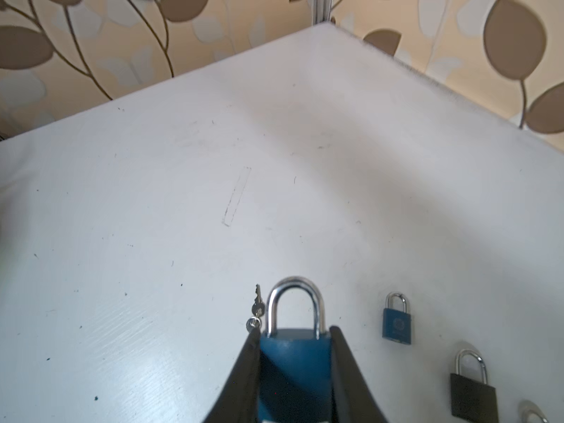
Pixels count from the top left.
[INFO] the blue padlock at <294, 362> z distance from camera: 7.5 centimetres
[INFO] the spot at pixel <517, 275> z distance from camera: 23.8 centimetres
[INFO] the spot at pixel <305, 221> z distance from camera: 29.0 centimetres
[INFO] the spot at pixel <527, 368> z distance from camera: 19.8 centimetres
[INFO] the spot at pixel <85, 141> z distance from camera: 39.4 centimetres
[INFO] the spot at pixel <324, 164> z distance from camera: 33.5 centimetres
